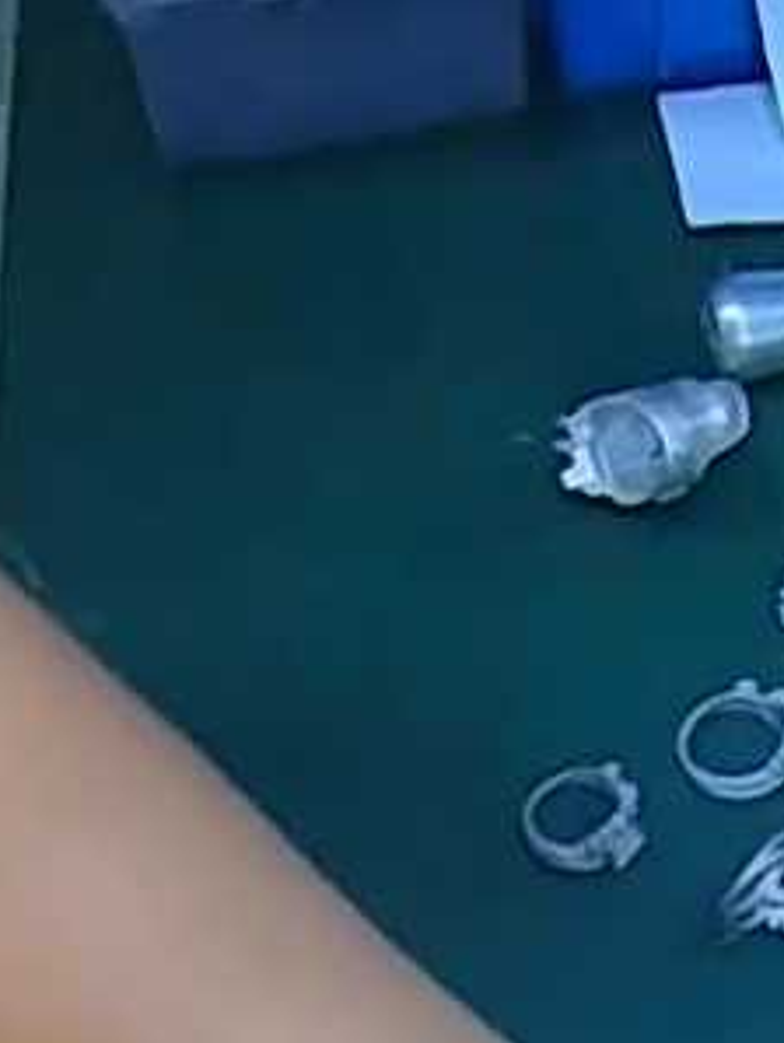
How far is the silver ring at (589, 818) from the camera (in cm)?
36.9
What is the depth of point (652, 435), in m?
0.40
